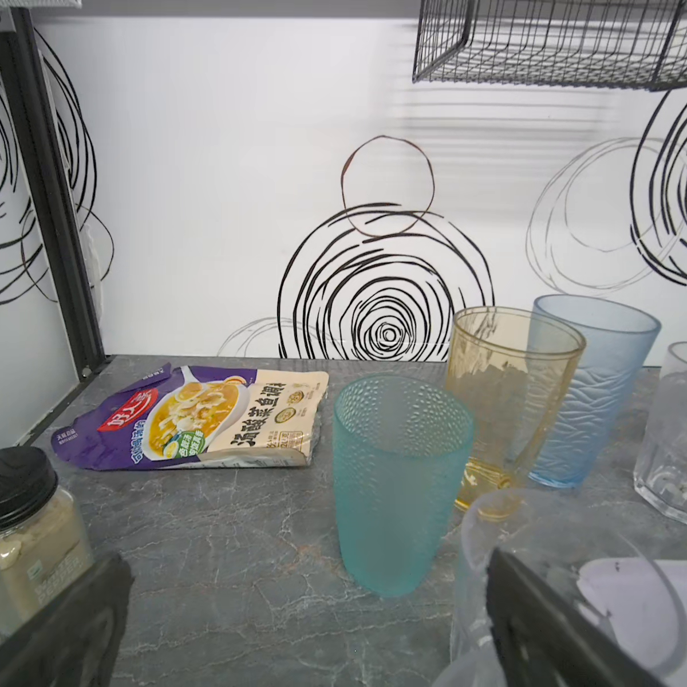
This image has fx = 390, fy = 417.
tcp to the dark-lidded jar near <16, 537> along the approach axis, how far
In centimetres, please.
5.9 cm.
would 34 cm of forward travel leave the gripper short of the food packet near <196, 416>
No.
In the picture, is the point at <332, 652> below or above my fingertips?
Below.
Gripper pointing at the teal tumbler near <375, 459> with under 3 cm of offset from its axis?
No.
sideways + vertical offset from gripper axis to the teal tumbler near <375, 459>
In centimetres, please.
3.4 cm right, 4.9 cm down.
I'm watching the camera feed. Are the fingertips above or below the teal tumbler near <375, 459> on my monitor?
Below.
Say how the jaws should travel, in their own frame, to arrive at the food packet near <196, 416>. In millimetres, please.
110 mm left, 137 mm down, 242 mm forward.
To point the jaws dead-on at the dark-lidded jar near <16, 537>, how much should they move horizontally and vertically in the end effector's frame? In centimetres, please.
13.5 cm left, 6.5 cm down.
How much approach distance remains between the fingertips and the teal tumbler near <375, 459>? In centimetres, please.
8.9 cm.
